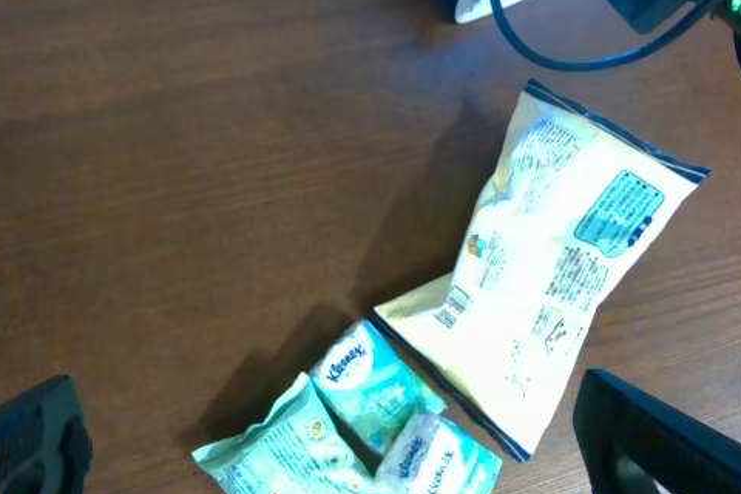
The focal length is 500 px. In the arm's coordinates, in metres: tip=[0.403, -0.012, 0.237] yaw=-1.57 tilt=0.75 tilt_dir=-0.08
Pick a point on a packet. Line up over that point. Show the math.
Packet: at (582, 196)
Going straight down, the gripper lands at: (301, 383)
Gap right in the picture: about 0.183 m
Gap up in the picture: about 0.121 m
Picture right, in the arm's axes = (cos(yaw), sin(yaw)) = (cos(-1.57), sin(-1.57)) = (0.001, -1.000)
Picture up, in the arm's axes = (-sin(yaw), cos(yaw)) = (1.000, 0.001)
Move = gap right * picture right + gap up * picture up = 0.183 * (0.001, -1.000) + 0.121 * (1.000, 0.001) = (0.121, -0.183) m
New position = tip + move = (0.403, -0.012) + (0.121, -0.183) = (0.524, -0.195) m
Length of the move = sqrt(0.121^2 + (-0.183)^2) = 0.219 m
Lined up before moving (within 0.02 m)? 0.219 >= 0.02, so no
